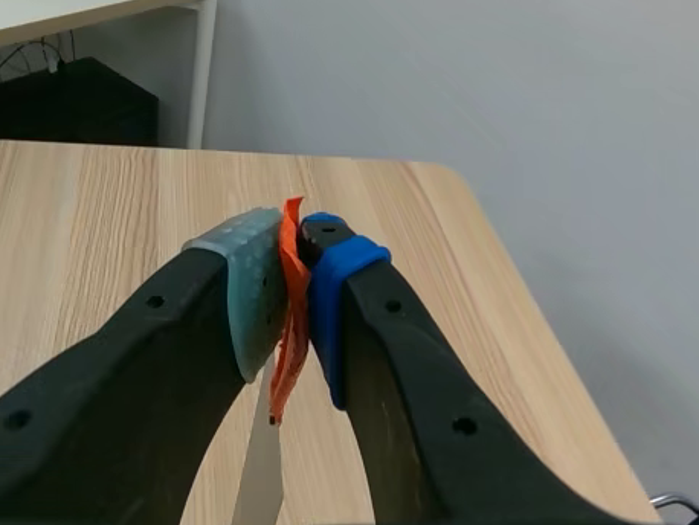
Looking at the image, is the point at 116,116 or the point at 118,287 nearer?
the point at 118,287

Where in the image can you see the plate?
(255,499)

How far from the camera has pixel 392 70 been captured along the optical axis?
3.284ft

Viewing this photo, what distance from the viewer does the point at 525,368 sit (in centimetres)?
58.2

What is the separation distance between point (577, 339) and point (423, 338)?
1.068 metres

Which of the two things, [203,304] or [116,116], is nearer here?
[203,304]

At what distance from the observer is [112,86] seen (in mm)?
1188

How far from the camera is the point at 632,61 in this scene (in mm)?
796

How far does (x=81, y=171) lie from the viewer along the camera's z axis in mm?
630

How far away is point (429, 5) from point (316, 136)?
355 millimetres

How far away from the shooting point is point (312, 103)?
44.49 inches

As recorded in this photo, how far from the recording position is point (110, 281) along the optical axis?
21.29 inches

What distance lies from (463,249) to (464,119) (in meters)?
0.368

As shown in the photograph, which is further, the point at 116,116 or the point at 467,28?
the point at 116,116

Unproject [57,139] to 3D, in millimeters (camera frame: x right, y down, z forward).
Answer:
(-517, -217, 1037)

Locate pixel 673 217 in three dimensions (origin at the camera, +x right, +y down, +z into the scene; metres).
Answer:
(0.477, -0.066, 0.871)

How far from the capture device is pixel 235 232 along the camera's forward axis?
0.356 ft

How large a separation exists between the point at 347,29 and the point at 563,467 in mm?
781
